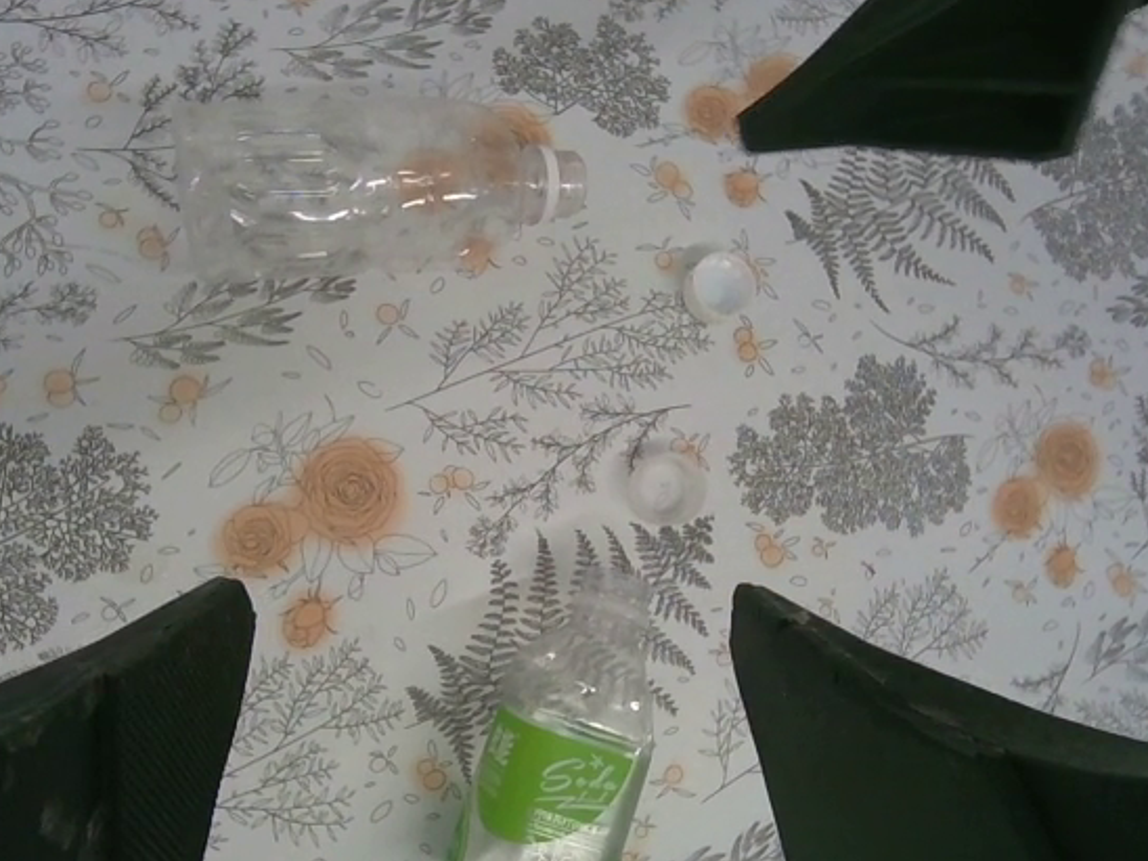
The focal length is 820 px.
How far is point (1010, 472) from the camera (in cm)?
41.3
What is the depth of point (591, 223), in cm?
37.8
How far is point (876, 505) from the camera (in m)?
0.395
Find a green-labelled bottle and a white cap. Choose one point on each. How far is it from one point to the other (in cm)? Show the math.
Green-labelled bottle: pixel (552, 828), depth ≈ 28.9 cm
White cap: pixel (719, 285), depth ≈ 37.8 cm
Difference in the image plane ≈ 23.1 cm
Depth difference = 37.8 − 28.9 = 8.9 cm
Distance = √(difference in the image plane² + depth difference²) = √(23.1² + 8.9²) = 24.8 cm
